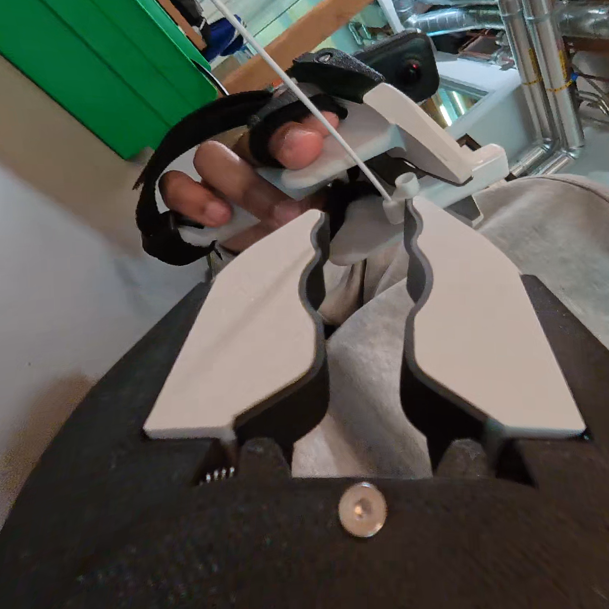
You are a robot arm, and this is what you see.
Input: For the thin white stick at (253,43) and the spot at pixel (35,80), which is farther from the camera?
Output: spot at pixel (35,80)
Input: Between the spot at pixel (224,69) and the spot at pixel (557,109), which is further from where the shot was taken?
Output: spot at pixel (224,69)
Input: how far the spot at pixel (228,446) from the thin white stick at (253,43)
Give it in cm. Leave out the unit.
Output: 11.7
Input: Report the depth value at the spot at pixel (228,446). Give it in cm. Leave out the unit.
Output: 7.0
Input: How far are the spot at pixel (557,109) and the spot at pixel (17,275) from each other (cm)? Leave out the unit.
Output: 328.1
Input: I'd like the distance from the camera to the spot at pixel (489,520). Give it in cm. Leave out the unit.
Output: 5.1
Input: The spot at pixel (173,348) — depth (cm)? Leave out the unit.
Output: 8.4
